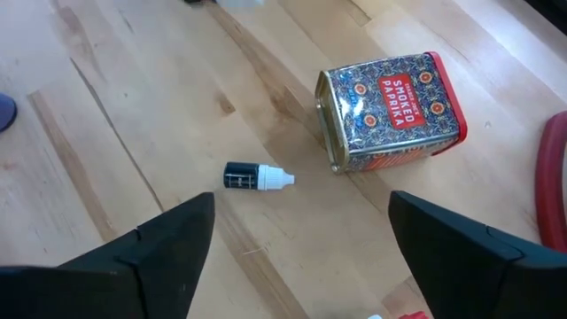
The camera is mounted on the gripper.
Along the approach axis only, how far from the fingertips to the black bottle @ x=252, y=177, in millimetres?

Still 84 mm.

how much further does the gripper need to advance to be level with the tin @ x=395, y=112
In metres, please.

About 0.085 m.

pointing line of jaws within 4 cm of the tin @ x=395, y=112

no

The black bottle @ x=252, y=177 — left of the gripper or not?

yes

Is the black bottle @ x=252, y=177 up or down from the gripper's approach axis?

Shift down.

